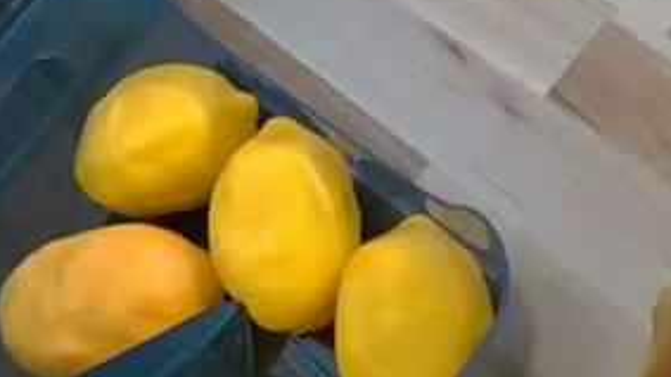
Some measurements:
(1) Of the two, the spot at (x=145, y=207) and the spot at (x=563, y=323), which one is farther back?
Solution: The spot at (x=145, y=207).
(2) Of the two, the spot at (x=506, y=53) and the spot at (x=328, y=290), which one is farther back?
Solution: The spot at (x=506, y=53).
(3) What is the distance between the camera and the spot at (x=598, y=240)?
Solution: 25.0 cm.
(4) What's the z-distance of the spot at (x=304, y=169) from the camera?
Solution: 24.9 cm.
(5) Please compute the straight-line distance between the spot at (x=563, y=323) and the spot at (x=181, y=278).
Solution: 12.7 cm.
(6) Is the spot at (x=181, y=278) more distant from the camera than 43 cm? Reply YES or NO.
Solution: NO.
